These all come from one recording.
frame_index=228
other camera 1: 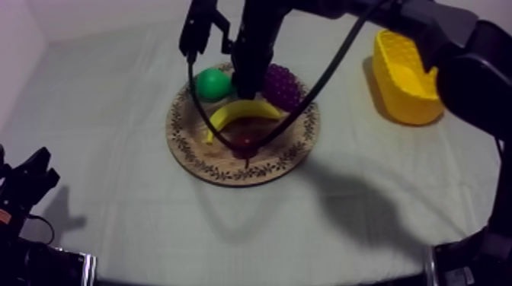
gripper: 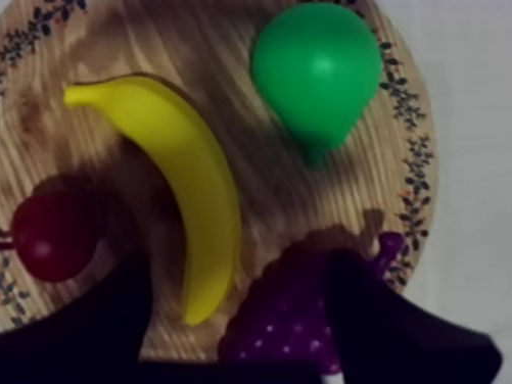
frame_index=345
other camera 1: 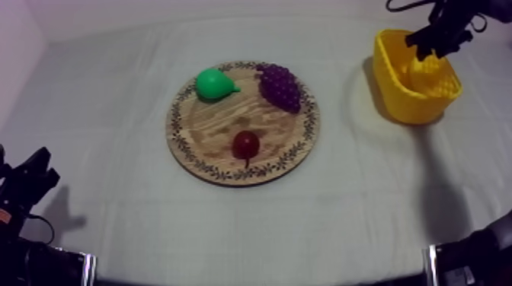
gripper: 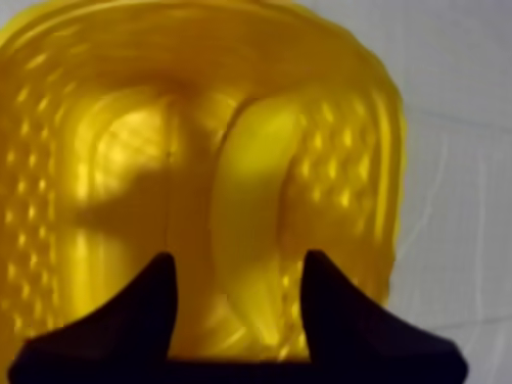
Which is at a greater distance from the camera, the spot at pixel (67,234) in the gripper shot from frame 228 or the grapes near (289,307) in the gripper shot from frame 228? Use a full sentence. Ranking the spot at pixel (67,234) in the gripper shot from frame 228 and the grapes near (289,307) in the gripper shot from frame 228 by depth, the farther comes out as the grapes near (289,307) in the gripper shot from frame 228.
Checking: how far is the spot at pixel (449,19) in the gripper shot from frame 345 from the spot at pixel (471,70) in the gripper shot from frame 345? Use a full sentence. The real-world distance between the spot at pixel (449,19) in the gripper shot from frame 345 and the spot at pixel (471,70) in the gripper shot from frame 345 is approximately 4.6 centimeters.
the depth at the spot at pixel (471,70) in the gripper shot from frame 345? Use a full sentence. The depth at the spot at pixel (471,70) in the gripper shot from frame 345 is 28.5 centimeters.
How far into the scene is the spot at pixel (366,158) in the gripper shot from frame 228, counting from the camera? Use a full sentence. The spot at pixel (366,158) in the gripper shot from frame 228 appears at a camera distance of 23.6 centimeters.
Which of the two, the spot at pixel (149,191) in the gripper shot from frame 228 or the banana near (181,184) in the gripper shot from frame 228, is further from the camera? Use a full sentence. Between the spot at pixel (149,191) in the gripper shot from frame 228 and the banana near (181,184) in the gripper shot from frame 228, the more distant from the lens is the spot at pixel (149,191) in the gripper shot from frame 228.
